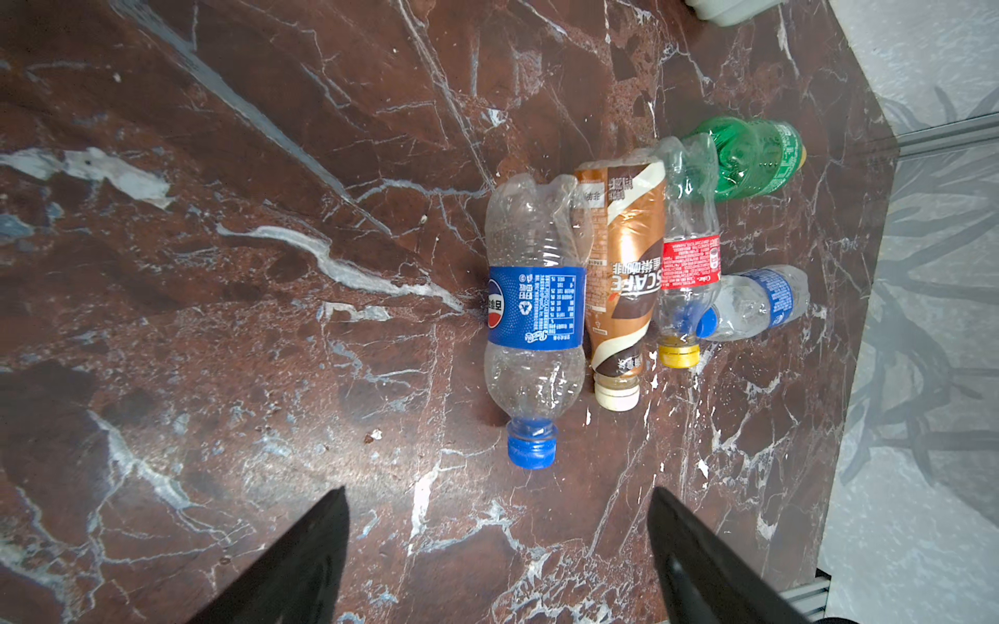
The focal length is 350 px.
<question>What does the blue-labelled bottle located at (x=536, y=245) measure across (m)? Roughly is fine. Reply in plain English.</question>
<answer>In reality, the blue-labelled bottle located at (x=536, y=245) is 0.05 m wide.</answer>
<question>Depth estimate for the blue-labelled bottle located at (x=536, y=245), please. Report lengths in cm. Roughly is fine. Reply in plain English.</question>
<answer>The z-distance from the camera to the blue-labelled bottle located at (x=536, y=245) is 18 cm.</answer>
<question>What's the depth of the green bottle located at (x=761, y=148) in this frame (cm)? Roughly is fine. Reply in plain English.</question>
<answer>The z-distance from the camera to the green bottle located at (x=761, y=148) is 27 cm.</answer>
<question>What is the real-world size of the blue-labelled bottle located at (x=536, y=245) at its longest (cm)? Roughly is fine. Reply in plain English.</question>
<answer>The span of the blue-labelled bottle located at (x=536, y=245) along its longest direction is 15 cm.</answer>
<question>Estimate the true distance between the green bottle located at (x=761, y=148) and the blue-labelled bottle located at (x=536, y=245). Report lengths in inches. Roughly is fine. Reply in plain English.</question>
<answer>A string stretched from the green bottle located at (x=761, y=148) to the blue-labelled bottle located at (x=536, y=245) would measure 9 in.</answer>
